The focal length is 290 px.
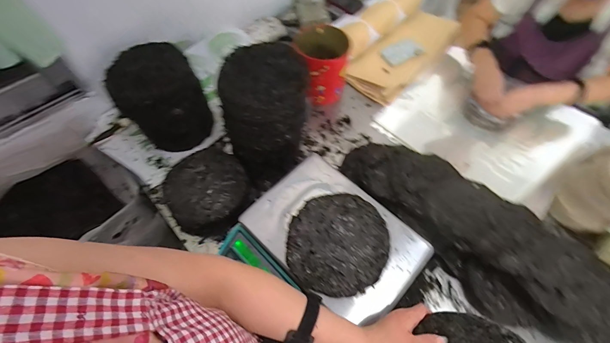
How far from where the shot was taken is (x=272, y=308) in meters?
0.378

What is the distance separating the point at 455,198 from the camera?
700 mm

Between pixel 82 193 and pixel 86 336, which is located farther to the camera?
pixel 82 193

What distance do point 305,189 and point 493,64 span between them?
2.332 ft

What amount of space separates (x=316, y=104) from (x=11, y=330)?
860 mm

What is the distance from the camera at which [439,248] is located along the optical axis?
26.80 inches

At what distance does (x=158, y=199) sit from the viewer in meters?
0.836

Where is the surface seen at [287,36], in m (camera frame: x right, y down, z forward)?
(-0.067, -0.503, 1.065)

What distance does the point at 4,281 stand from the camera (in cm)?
15.5

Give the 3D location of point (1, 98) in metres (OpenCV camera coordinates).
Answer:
(-0.908, -0.218, 0.854)

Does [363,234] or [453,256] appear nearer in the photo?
[363,234]

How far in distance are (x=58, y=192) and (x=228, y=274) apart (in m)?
0.873

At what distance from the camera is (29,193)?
0.902m

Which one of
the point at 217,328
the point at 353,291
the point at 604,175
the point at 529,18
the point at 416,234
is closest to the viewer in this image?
the point at 217,328

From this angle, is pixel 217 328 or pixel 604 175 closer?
pixel 217 328

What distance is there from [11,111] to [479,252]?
138.3cm

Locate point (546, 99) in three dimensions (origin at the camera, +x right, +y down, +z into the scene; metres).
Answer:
(0.700, -0.208, 0.827)

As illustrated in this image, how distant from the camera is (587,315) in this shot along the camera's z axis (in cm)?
59.5

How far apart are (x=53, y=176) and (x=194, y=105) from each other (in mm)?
583

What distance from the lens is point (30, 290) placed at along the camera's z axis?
0.161 m

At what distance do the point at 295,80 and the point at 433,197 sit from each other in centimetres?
44.0

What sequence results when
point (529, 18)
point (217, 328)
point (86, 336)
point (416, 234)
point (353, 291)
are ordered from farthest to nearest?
point (529, 18), point (416, 234), point (353, 291), point (217, 328), point (86, 336)

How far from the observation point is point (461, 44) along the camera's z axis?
1.033 m
